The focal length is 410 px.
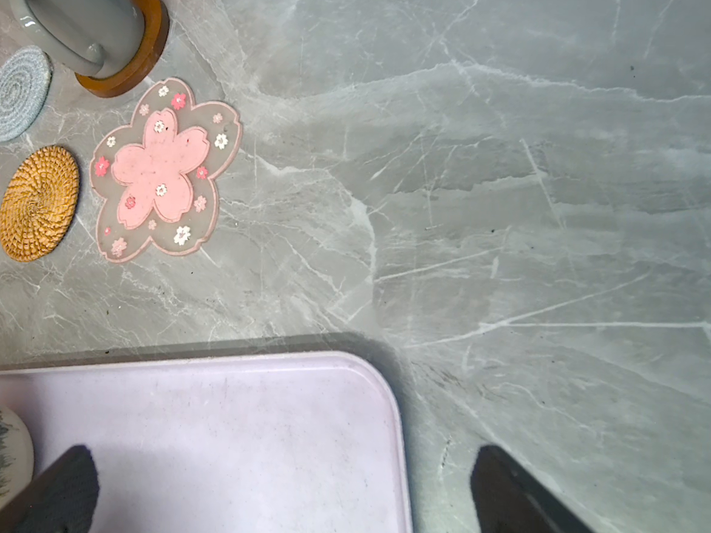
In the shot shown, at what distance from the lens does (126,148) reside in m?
0.32

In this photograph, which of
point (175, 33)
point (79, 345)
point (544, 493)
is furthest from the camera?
point (175, 33)

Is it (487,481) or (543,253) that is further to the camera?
(543,253)

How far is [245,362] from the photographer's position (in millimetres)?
251

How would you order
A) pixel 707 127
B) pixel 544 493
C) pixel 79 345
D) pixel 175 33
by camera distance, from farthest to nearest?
1. pixel 175 33
2. pixel 79 345
3. pixel 707 127
4. pixel 544 493

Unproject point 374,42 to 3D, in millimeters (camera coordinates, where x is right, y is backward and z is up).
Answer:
(12, -284, 147)

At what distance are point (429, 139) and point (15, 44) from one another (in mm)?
498

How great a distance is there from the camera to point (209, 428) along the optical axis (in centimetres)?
25.9

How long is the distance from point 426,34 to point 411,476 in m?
0.25

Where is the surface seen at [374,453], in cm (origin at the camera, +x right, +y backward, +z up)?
(0.8, -23.3, -9.4)

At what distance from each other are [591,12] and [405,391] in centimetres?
22.7

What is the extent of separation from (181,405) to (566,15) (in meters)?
0.33

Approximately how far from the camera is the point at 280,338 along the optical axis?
0.26 meters

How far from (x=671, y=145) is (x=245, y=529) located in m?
0.30

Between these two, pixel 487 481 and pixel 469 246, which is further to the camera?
pixel 469 246

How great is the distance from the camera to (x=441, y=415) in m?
0.23

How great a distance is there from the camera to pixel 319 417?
244 millimetres

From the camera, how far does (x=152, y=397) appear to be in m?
0.27

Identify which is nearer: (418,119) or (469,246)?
(469,246)

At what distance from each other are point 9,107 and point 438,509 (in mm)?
516

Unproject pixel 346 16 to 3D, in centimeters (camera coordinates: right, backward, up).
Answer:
(-0.8, -29.4, 17.3)

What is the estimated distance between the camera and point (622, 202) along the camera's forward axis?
23.2cm

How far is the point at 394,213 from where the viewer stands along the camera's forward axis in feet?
0.85
